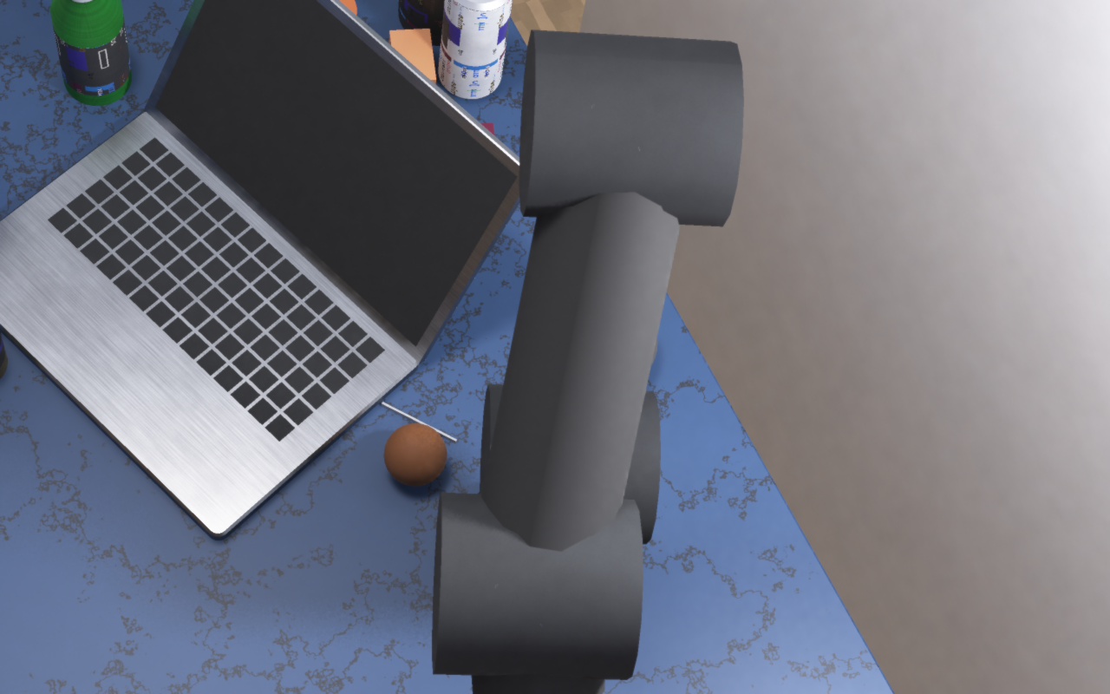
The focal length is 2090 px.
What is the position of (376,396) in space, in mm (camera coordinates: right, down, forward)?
(-136, 38, 1600)

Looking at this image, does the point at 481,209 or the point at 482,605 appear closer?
the point at 482,605

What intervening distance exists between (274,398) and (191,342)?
8.0 centimetres

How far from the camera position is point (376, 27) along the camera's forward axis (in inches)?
69.42

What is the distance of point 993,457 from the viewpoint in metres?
1.89

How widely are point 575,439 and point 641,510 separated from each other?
232 mm

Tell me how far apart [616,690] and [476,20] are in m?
0.53

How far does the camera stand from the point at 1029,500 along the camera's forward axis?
1.85 meters

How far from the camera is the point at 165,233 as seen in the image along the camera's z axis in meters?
1.64

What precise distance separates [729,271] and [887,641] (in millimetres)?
440

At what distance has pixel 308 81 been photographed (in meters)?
1.59

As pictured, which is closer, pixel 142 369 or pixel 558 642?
pixel 558 642

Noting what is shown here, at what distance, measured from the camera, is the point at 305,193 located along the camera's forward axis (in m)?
1.63

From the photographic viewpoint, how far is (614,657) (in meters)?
1.15

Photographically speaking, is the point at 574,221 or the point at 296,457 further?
the point at 296,457

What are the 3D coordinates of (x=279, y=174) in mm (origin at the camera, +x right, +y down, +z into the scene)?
(-215, -135, 1635)

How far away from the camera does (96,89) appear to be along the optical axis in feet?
5.51
